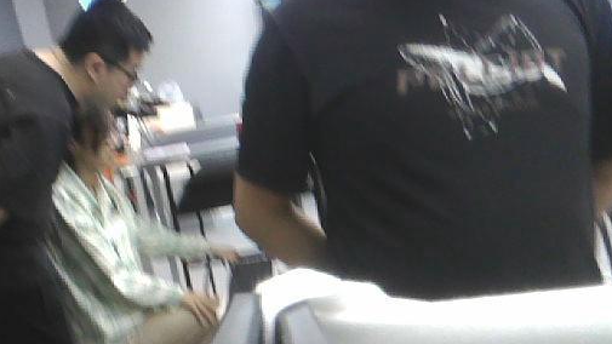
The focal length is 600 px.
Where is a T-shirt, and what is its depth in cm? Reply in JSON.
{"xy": [456, 98], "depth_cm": 60.8}
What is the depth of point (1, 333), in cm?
114.1
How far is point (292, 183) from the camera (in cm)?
70.1
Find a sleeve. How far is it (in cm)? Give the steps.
Pixel: (273, 160)
Edges: (270, 189), (285, 42)
Apparent span = √((285 − 270)² + (189 − 42)²) = 148 px
Real span ≈ 17.1 cm
Depth = focal length × real span ÷ apparent span = 600 × 17.1 ÷ 148 = 69.3 cm
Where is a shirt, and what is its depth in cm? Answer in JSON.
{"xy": [97, 239], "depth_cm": 138.8}
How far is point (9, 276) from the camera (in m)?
1.103
